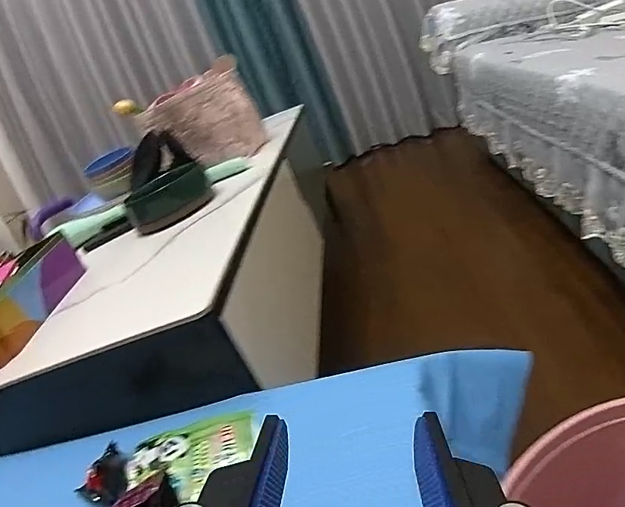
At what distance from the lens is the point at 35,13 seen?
6.055ft

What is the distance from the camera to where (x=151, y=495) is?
0.952ft

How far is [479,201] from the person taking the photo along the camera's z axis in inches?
51.92

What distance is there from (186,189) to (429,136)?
1692 millimetres

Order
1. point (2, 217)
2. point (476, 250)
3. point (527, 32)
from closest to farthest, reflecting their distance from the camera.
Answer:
1. point (476, 250)
2. point (527, 32)
3. point (2, 217)

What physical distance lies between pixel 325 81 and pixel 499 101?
1.106 m

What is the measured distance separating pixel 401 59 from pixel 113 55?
1360 millimetres

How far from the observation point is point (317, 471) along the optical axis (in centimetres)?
30.6

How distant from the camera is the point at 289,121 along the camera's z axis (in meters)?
1.152

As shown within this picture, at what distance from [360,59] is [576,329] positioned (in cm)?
165.1

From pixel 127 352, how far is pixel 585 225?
702 millimetres

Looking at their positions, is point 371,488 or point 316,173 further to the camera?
point 316,173

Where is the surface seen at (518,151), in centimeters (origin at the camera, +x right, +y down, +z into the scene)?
(49.5, -26.2, 104.4)

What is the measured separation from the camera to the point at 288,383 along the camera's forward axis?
497mm

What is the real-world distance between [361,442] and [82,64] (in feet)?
7.635

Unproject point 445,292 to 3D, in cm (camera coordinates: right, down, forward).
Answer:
(29.0, 8.2, 98.4)

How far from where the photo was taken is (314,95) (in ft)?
6.682

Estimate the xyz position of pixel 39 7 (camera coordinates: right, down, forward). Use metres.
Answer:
(-1.402, -1.304, 1.835)

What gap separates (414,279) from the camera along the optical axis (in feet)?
3.541

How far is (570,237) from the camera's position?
0.973 metres

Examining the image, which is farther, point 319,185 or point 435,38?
point 435,38

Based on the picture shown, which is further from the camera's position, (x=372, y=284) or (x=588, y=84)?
(x=372, y=284)

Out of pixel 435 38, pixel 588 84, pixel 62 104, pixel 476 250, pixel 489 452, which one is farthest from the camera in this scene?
pixel 62 104
